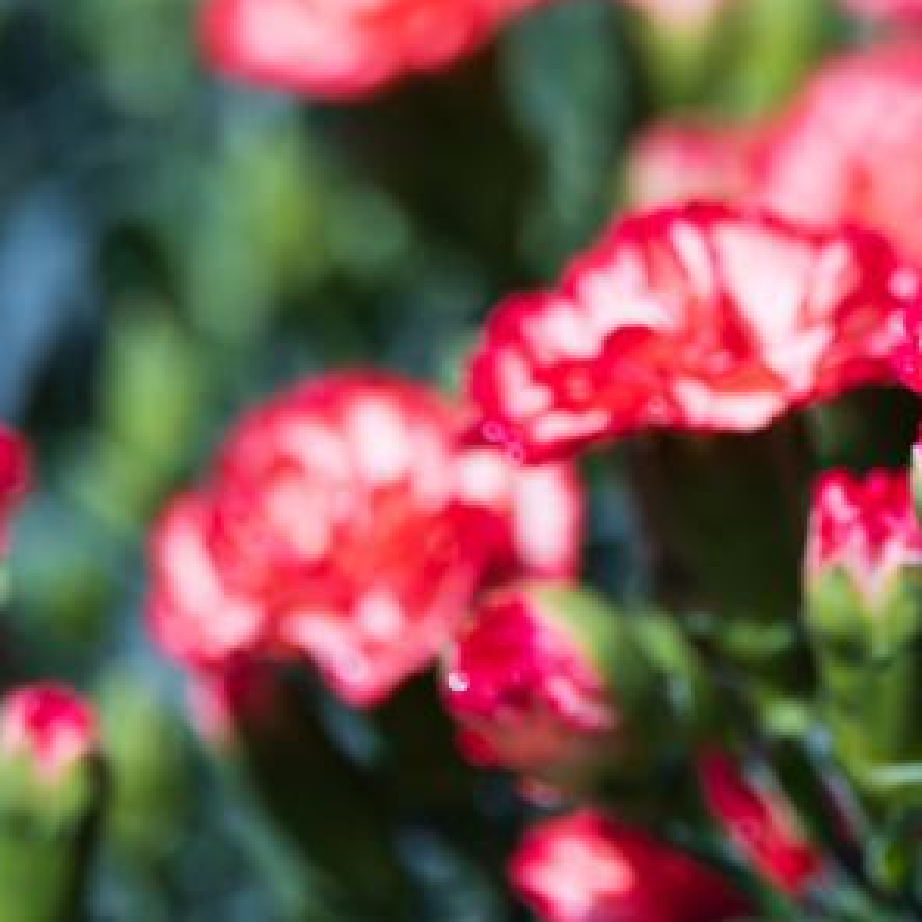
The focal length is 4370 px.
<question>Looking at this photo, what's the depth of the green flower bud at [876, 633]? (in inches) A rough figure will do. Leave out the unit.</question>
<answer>16</answer>
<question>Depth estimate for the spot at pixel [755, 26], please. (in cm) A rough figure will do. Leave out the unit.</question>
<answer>61</answer>
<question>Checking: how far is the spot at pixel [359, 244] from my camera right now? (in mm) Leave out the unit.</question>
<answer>633</answer>
